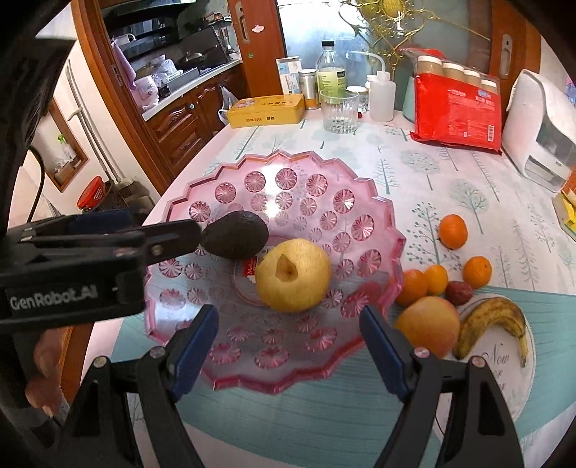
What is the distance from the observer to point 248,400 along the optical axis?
0.18m

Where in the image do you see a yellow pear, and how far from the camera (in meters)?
(293, 275), 0.190 meters

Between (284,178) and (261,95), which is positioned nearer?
(284,178)

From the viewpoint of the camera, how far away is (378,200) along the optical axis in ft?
0.68

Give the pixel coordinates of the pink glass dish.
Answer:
(360,202)

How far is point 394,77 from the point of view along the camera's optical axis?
414mm

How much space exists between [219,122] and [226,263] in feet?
5.38

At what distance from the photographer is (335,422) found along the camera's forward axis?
0.16m

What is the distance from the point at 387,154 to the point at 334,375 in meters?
0.37

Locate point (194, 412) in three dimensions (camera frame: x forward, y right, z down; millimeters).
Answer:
(174, -103, 178)

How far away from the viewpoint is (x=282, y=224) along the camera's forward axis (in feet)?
0.93

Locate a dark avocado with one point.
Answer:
(236, 235)

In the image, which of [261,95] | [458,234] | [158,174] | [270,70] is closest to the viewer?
[458,234]

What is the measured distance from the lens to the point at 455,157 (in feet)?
1.12

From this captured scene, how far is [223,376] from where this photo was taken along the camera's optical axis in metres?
0.14

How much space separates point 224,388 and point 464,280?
28.1cm

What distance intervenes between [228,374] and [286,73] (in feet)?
2.15

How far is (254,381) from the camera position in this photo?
134 millimetres

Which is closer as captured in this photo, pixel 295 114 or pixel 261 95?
pixel 295 114

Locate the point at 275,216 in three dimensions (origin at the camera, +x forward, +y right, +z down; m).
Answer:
(0.288, -0.018, -0.042)
